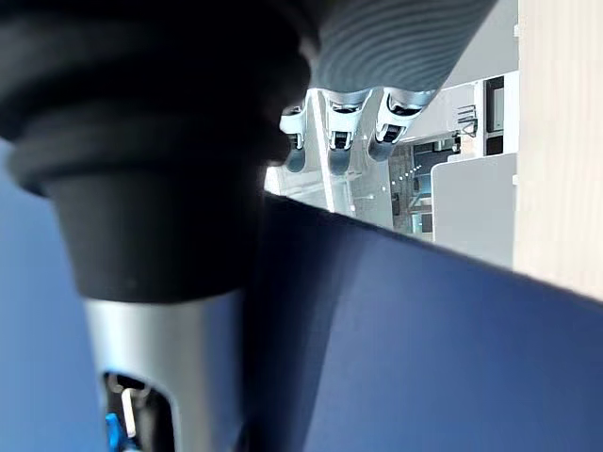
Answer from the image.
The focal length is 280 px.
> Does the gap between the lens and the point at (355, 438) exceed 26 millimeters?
yep
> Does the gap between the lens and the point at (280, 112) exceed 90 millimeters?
nope
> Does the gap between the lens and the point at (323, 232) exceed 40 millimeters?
yep
